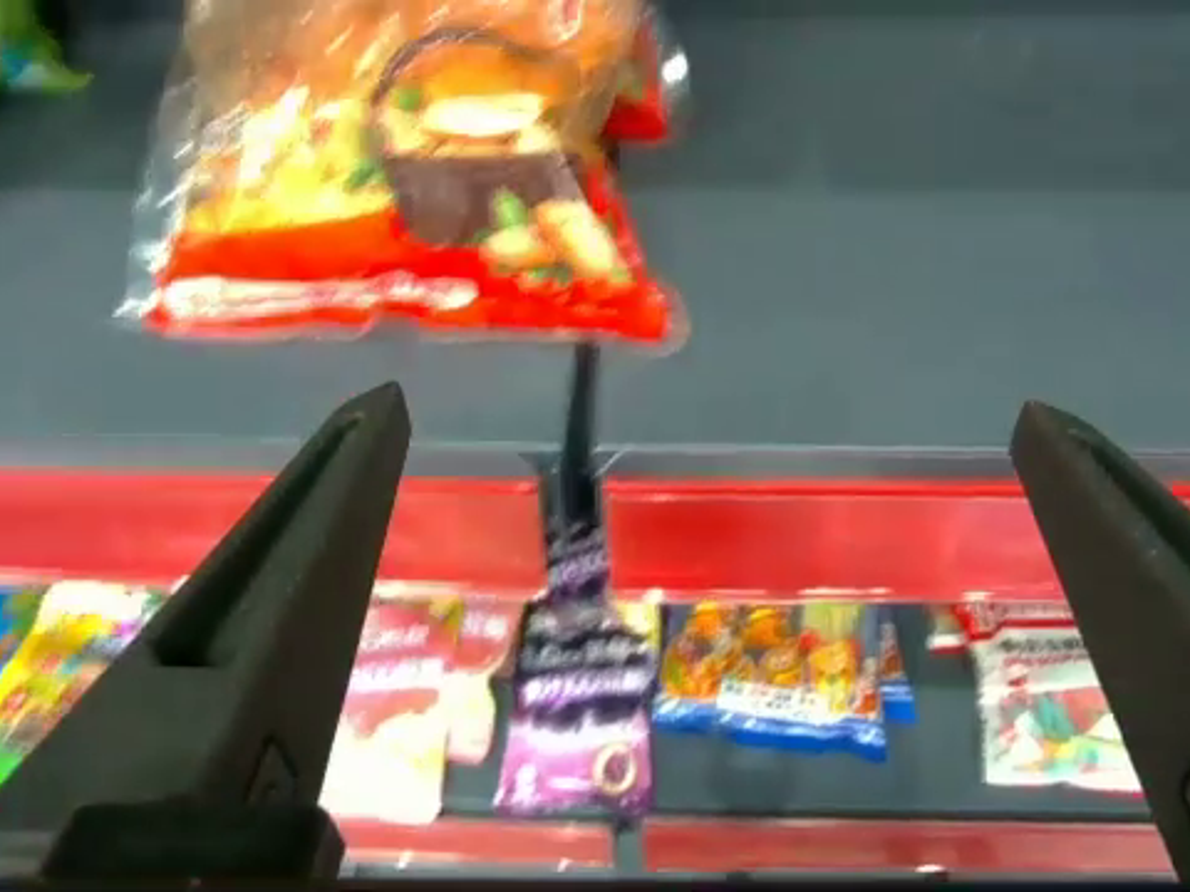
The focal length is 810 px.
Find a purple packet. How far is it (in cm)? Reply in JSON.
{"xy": [576, 752], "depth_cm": 58.1}
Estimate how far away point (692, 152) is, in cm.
33.7
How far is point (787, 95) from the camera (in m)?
0.36
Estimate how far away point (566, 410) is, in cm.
25.0
